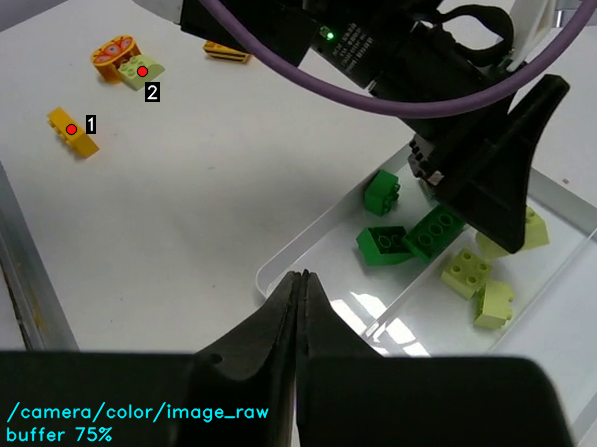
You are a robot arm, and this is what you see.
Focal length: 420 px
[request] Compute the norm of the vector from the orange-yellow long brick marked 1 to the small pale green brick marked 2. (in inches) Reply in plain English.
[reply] It comes to 4.7 inches.
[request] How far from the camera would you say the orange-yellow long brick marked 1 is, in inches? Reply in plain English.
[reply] 19.3 inches or so.
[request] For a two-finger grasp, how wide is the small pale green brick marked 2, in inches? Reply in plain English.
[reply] Around 1.9 inches across.
